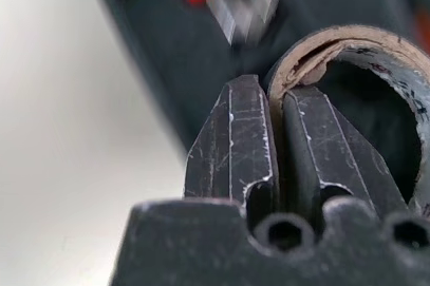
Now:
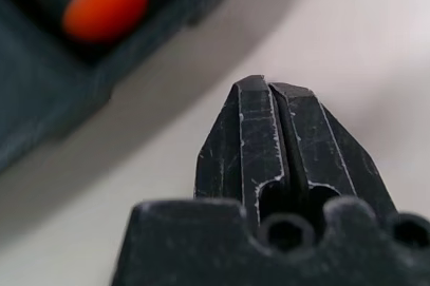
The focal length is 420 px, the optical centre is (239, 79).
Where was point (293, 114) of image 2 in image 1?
on the gripper
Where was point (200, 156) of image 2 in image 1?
on the gripper
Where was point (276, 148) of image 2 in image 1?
on the gripper
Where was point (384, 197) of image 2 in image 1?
on the gripper
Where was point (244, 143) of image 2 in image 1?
on the gripper
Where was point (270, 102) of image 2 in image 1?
on the gripper
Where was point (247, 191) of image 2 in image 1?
on the gripper
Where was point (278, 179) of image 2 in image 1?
on the gripper
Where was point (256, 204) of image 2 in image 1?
on the gripper
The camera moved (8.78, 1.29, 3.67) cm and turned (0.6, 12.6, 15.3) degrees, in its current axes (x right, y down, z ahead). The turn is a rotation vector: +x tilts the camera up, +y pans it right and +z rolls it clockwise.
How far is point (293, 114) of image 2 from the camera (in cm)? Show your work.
Same point in image 1: it moves with the camera, so can't triangulate
Depth ≈ 8.2 cm
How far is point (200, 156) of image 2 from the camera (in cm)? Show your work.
Same point in image 1: it moves with the camera, so can't triangulate
Depth ≈ 7.4 cm
